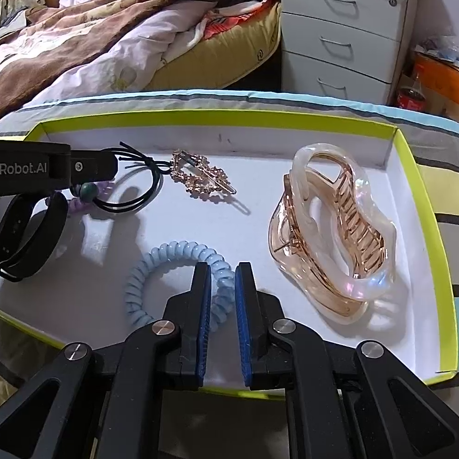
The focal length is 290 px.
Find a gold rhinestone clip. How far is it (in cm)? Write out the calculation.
Location: (204, 176)
Endpoints: (189, 192), (210, 165)
Span in pixels = √((210 - 189)² + (192 - 165)²) = 34 px
Real span ≈ 2.2 cm
Depth = focal length × real span / span in pixels = 290 × 2.2 / 34 = 18.8 cm
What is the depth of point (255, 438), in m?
0.089
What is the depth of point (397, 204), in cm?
15.3
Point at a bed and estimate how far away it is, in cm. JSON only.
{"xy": [93, 42], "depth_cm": 62.2}
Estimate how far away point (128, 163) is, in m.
0.197
